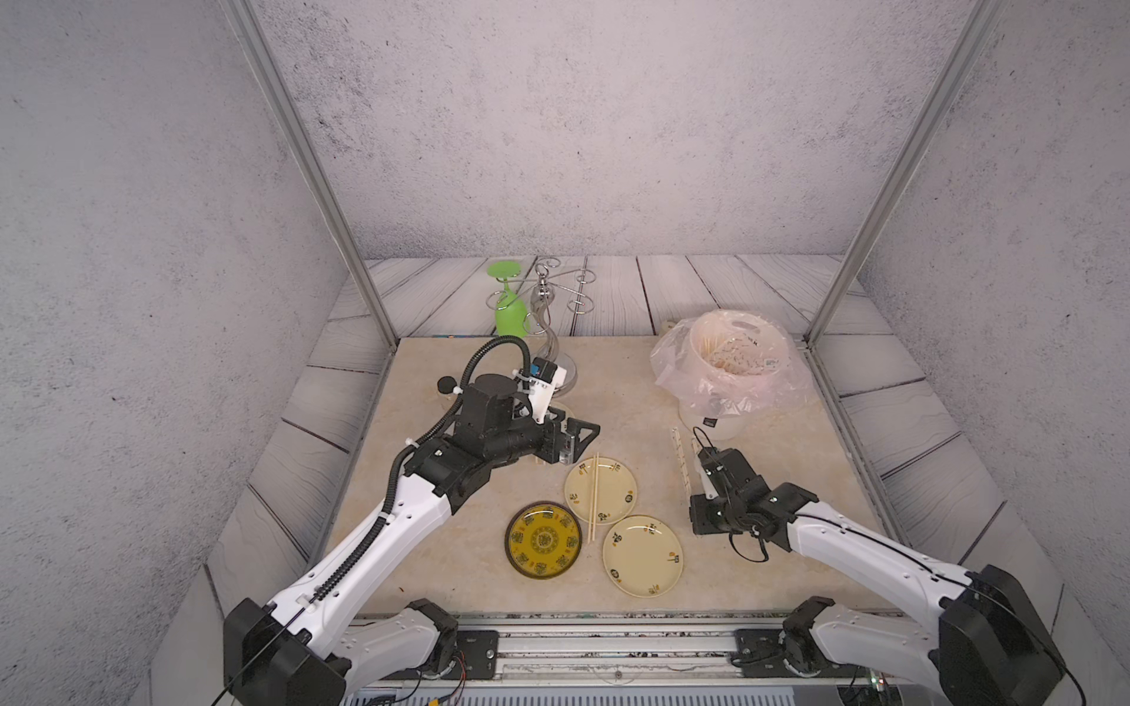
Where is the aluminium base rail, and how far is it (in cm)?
(534, 657), 75.7 cm
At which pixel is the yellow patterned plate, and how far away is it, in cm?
(544, 540), 87.4 cm
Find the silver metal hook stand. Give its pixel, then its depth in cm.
(546, 274), 91.0 cm
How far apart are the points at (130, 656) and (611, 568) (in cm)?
67.2
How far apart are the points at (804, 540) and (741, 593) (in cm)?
31.6
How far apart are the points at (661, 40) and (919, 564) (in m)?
0.850
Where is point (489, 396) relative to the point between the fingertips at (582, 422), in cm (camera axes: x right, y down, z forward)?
-11.7, -5.3, -18.5
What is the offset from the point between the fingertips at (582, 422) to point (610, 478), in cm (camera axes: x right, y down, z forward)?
6.0, 14.4, 21.2
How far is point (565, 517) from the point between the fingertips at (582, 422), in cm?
26.9
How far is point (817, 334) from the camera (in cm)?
123.1
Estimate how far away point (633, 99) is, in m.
0.825
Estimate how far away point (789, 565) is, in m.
0.845
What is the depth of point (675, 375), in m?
0.888
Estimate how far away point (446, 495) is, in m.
0.503
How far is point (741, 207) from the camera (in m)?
0.987
